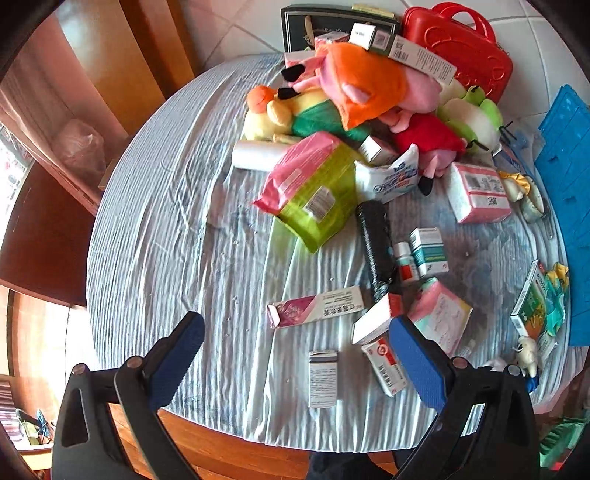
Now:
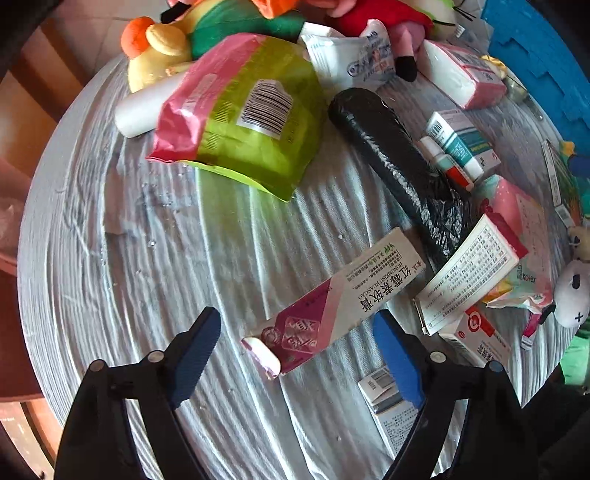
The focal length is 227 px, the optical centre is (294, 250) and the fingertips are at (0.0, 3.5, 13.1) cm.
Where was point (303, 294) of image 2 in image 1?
[301, 297]
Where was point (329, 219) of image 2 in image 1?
[330, 268]
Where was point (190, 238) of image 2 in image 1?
[259, 250]
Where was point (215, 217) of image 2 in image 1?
[276, 245]
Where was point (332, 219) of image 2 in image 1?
[331, 269]
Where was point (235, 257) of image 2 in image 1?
[278, 268]
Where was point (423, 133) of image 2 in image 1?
[406, 238]
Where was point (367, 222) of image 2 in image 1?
[347, 277]
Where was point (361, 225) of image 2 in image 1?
[344, 277]
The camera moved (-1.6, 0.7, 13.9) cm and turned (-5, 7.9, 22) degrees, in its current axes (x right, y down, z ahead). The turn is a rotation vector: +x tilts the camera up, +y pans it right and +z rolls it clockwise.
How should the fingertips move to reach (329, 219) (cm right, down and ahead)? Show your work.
Match in image 1: (330, 268)
Lens distortion: small
Corrected for the turn = (330, 268) rotated by (5, -7.9, -22) degrees = (299, 240)
Shift in x = 299 - 329 = -30 px
Pixels from centre = 299 - 294 = 5 px
Depth = (focal length · move right - pixels from centre · move ahead) / shift = (227 · (-1.6) - 5 · 13.9) / (-30) = (-363.2 - 69.5) / (-30) = -432.7 / (-30) = 14.4 cm
Right of the camera = (x - centre x) · depth / focal length = (329 - 294) · 14.4 / 227 = 2.2 cm
Down from the camera = (y - centre y) · depth / focal length = (219 - 250) · 14.4 / 227 = -2.0 cm
From the fingertips = (right, down, depth) - fingertips = (2.2, -2.0, 14.4) - (0.0, 3.5, 13.1) = (2.2, -5.5, 1.3) cm
Would closing now pinch that exact spot? no
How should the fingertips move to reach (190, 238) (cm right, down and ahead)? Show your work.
Match in image 1: (259, 250)
Lens distortion: too large to triangulate
Estimated depth ≈ 14.0 cm
Right of the camera ≈ -6.9 cm
Down from the camera ≈ -0.8 cm
From the fingertips = (right, down, depth) - fingertips = (-6.9, -0.8, 14.0) - (0.0, 3.5, 13.1) = (-6.9, -4.3, 0.9) cm
Would closing now pinch that exact spot? no
